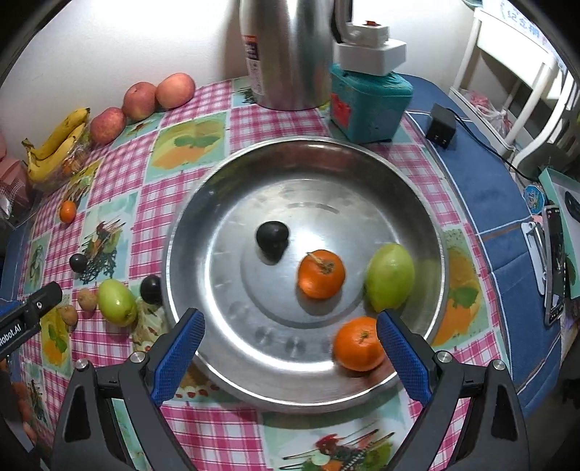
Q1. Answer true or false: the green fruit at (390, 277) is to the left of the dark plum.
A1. false

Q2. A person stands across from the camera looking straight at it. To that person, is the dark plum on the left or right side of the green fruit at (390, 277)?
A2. right

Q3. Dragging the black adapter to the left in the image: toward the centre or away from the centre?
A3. toward the centre

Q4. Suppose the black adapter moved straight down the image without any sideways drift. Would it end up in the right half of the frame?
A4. yes

